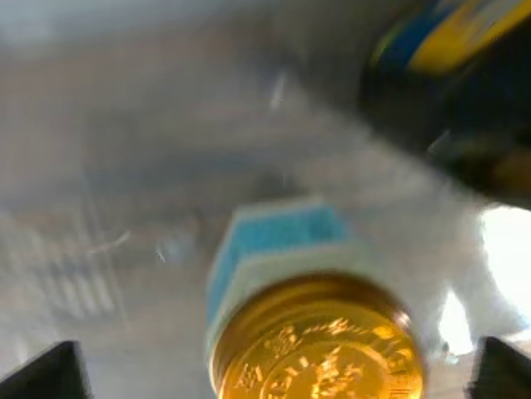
Find a small jar. Give the pixel, then the depth in mm. Answer: <312, 359>, 91 millimeters
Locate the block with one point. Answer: Not visible
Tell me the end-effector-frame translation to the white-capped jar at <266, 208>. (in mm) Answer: No white-capped jar in view
